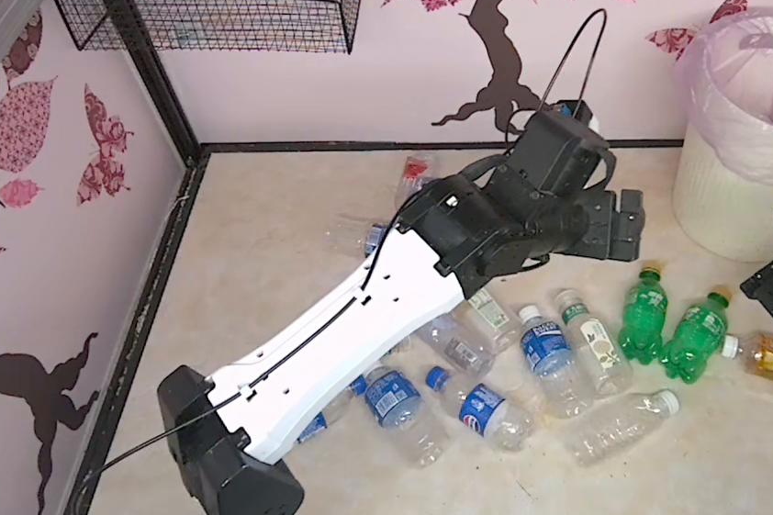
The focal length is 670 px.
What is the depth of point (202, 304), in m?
1.033
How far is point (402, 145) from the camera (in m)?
1.262
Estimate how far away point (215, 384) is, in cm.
44.3
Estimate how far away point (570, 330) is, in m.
0.942
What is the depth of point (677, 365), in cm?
91.1
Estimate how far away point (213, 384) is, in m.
0.443
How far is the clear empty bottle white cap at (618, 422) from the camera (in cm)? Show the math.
True size ≈ 17.4 cm
Endpoints: (562, 455), (673, 390)
Size in pixels = √((673 − 562)² + (455 − 390)²) = 129 px
Distance = focal length × true size / size in pixels = 670 × 17.4 / 129 = 90.4 cm
